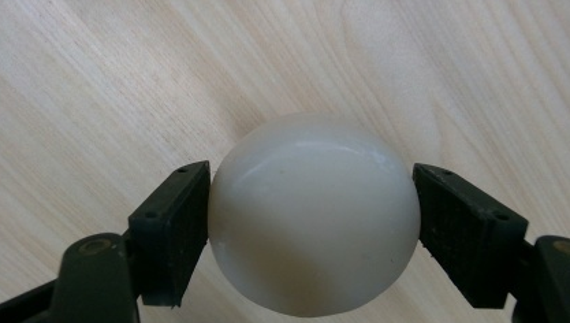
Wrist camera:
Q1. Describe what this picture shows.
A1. Two black gripper fingers are on either side of a smooth, rounded, off-white object above a pale wood-look surface.

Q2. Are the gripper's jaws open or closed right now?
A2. Partly open, around an object

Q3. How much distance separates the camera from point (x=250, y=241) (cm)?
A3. 7.9

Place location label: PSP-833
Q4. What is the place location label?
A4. The place location label is PSP-833.

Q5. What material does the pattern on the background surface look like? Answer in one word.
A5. Wood

